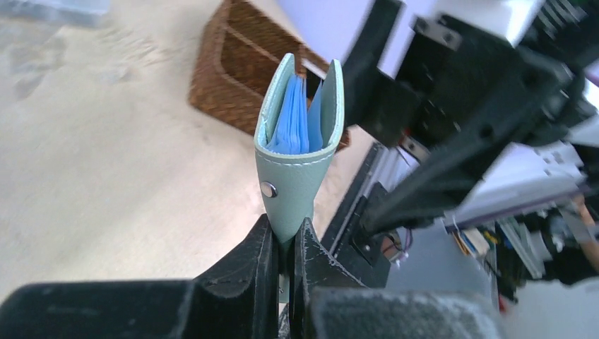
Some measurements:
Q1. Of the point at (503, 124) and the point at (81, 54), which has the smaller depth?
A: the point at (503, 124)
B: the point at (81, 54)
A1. A: the point at (503, 124)

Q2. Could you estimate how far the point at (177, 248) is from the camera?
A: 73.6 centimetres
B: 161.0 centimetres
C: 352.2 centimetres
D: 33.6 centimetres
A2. D: 33.6 centimetres

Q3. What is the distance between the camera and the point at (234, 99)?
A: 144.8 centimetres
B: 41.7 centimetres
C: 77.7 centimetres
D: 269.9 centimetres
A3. B: 41.7 centimetres

